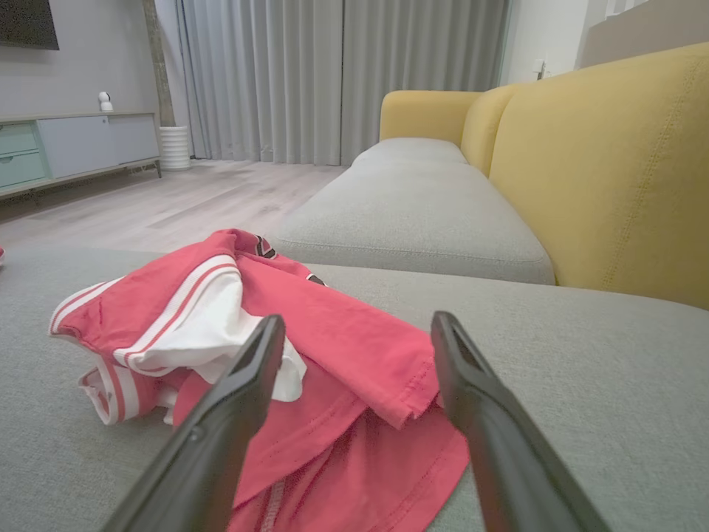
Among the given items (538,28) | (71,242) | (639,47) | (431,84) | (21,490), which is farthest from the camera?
(431,84)

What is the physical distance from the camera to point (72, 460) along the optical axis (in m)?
0.20

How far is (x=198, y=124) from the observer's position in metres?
3.93

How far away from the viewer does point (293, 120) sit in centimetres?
381.1

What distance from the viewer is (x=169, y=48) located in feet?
11.14

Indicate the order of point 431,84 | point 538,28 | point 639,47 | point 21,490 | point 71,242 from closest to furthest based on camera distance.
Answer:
point 21,490 → point 639,47 → point 71,242 → point 538,28 → point 431,84

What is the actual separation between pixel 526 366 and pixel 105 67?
11.885 feet

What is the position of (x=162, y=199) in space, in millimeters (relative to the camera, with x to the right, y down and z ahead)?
(-1249, -433, 2398)

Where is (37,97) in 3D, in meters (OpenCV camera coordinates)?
(-2.045, -1.087, 2.345)

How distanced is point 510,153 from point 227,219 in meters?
1.44

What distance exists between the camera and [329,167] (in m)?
3.73

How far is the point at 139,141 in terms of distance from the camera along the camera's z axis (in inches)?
110.51

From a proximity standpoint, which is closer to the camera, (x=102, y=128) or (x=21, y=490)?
(x=21, y=490)

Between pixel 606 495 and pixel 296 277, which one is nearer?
pixel 606 495

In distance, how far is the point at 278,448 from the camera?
0.19 metres

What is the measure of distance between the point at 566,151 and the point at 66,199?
2.83 m

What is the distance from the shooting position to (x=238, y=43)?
3.58 m

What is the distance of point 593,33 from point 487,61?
2108mm

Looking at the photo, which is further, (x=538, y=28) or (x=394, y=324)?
(x=538, y=28)

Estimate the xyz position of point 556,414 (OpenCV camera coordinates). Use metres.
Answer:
(0.140, 0.102, 0.243)

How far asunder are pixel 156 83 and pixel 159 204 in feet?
5.58

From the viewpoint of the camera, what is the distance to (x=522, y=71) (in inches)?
97.69

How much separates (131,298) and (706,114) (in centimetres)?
67.1
